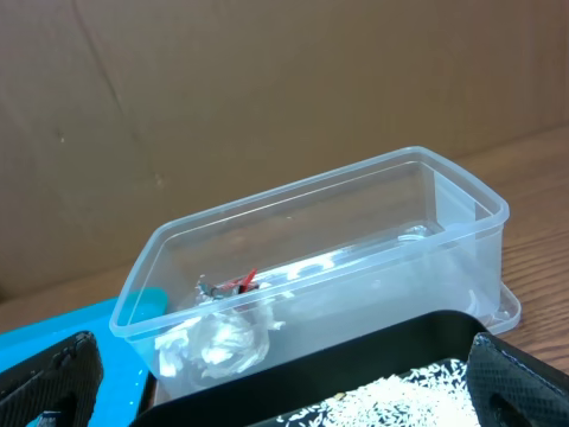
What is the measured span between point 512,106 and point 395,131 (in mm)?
193

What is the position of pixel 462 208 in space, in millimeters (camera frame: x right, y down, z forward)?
(163, -5, 351)

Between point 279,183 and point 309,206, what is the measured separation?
0.185 meters

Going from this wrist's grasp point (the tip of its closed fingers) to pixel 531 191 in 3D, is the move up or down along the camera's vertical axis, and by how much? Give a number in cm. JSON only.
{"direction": "up", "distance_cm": 6.2}

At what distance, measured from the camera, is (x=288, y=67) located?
552 millimetres

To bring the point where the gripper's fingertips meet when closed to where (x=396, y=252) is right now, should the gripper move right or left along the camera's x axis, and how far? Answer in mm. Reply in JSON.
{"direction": "right", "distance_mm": 81}

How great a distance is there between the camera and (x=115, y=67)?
528 millimetres

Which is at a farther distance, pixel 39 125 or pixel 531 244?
pixel 39 125

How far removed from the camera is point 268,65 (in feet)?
1.800

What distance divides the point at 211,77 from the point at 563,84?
549 mm

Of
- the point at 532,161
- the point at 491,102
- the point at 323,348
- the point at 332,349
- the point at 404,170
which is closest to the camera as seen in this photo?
the point at 332,349

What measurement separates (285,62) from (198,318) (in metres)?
0.400

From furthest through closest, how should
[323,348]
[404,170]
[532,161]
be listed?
[532,161], [404,170], [323,348]

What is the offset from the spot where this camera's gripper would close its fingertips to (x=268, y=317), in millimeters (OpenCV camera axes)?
(-12, 45, 200)

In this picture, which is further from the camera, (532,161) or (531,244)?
(532,161)

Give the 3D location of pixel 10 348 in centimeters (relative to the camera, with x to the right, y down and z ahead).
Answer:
(-36.7, 18.0, 50.7)

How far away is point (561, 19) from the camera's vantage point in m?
0.562

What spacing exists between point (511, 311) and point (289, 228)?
238 millimetres

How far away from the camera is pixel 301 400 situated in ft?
0.973

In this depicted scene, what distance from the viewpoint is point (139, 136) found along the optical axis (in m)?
0.572

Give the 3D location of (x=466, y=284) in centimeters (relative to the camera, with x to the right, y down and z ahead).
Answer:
(14.3, 5.5, 30.1)

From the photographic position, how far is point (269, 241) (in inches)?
18.20

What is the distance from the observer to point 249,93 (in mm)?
562

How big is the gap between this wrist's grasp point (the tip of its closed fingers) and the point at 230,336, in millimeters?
219

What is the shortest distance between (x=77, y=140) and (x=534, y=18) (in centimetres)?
69.4

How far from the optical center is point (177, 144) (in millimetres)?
582

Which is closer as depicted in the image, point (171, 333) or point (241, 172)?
point (171, 333)
